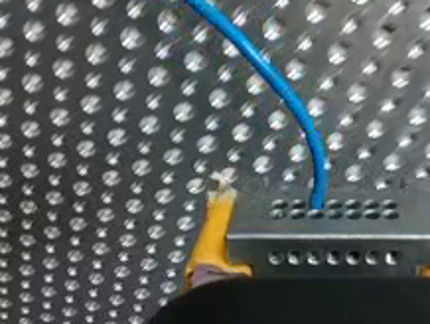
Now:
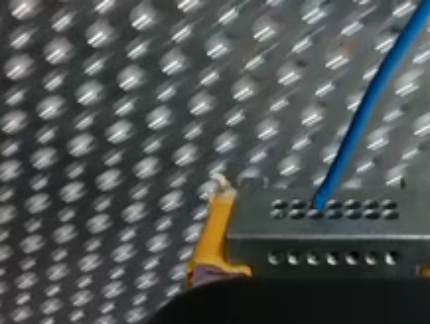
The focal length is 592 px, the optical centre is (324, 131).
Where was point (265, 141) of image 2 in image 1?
out of view
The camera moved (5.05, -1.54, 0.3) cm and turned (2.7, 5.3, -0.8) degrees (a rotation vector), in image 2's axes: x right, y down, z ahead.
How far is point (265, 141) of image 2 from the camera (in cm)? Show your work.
Match in image 1: out of view, so can't triangulate
Depth by eye ≈ 24.4 cm
